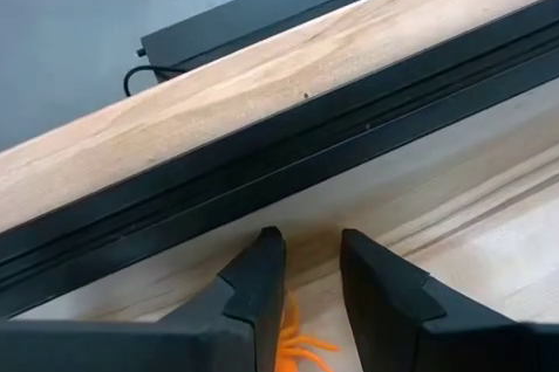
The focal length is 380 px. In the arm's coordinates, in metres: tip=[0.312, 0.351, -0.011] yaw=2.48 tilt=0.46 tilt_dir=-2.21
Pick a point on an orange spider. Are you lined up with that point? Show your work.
Orange spider: at (292, 341)
Going straight down, the gripper lands at: (317, 248)
Error right in the picture ≈ -0.008 m
Error up in the picture ≈ -0.025 m
Picture right, in the arm's axes = (cos(yaw), sin(yaw)) = (cos(2.48), sin(2.48)) = (-0.789, 0.614)
Picture up, in the arm's axes = (-sin(yaw), cos(yaw)) = (-0.614, -0.789)
Move = error right × picture right + error up × picture up = -0.008 × (-0.789, 0.614) + (-0.025) × (-0.614, -0.789) = (0.022, 0.015) m
Target = tip + move = (0.312, 0.351) + (0.022, 0.015) = (0.334, 0.366) m
Length of the move = √(0.022² + 0.015²) = 0.027 m
Lined up (within 0.02 m)? 0.027 ≥ 0.02, so no
